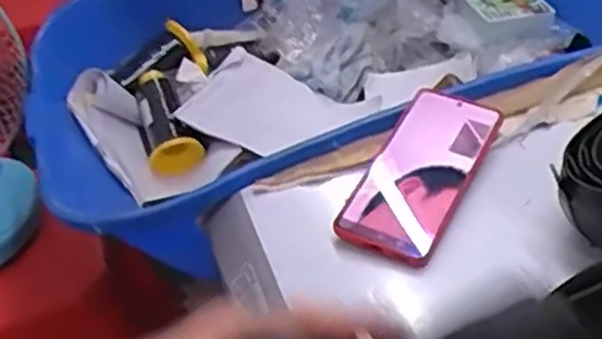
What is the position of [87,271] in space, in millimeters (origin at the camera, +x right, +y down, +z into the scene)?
(-268, 129, 1038)

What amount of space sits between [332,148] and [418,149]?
0.083 metres

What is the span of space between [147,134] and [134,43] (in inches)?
5.96

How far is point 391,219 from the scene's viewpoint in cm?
61.5

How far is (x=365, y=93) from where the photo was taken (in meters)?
0.941

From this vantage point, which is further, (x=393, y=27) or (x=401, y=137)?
(x=393, y=27)

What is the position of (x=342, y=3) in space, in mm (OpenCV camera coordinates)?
(55, -219, 1044)

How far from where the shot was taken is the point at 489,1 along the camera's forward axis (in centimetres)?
91.4

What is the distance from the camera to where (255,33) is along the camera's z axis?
106.0 cm

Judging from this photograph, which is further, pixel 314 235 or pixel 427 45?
pixel 427 45

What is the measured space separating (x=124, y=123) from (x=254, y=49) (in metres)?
0.203

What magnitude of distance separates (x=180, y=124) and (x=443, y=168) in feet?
1.274

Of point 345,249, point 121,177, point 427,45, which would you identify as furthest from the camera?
point 427,45

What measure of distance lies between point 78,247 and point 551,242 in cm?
63.3

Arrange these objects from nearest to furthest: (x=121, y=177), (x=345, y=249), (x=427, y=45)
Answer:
(x=345, y=249) → (x=121, y=177) → (x=427, y=45)

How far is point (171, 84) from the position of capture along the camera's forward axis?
39.24 inches

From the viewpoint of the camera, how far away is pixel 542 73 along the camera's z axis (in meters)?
0.710

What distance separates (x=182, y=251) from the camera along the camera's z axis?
28.24 inches

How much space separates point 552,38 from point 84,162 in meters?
0.524

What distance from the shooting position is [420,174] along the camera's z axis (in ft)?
2.067

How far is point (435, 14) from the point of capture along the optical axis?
96.7 centimetres

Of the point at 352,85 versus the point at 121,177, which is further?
the point at 352,85

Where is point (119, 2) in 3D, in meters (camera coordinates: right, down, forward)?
(-0.226, -0.208, 1.009)
